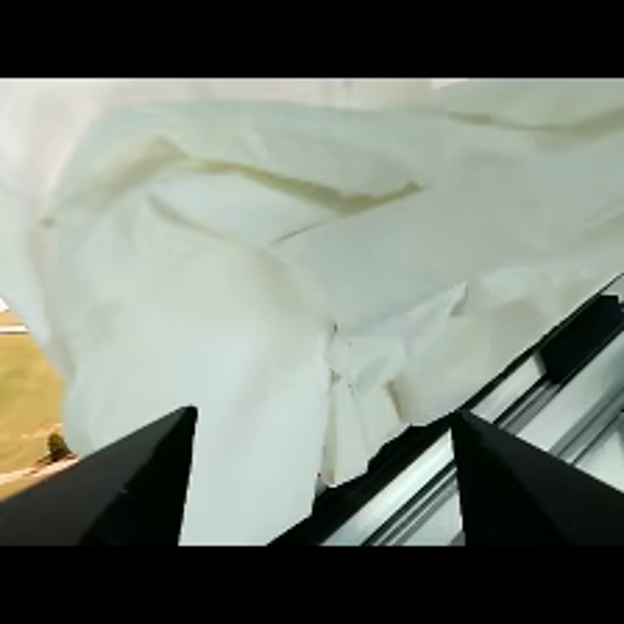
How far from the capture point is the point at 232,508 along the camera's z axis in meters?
0.44

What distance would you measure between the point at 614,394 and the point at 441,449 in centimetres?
20.5

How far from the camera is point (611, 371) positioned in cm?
64.7

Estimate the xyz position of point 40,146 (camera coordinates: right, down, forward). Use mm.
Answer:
(-139, -98, 373)

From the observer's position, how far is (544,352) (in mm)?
613

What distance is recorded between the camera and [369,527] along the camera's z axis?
21.56 inches

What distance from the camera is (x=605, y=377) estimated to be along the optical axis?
645 mm

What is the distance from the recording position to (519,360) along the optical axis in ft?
1.98

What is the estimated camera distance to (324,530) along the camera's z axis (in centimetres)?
52.6

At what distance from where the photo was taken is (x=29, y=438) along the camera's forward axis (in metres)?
0.39

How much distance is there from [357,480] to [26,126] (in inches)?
13.92

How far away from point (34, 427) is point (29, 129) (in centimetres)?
17.0

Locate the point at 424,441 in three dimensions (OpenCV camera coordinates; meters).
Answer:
(0.114, 0.102, 0.570)

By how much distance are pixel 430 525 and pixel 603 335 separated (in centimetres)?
23.6

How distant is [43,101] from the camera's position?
1.210 feet

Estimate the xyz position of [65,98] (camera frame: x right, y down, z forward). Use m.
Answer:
(-0.125, -0.125, 0.373)

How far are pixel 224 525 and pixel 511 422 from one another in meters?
0.29

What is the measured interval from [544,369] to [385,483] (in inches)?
7.49
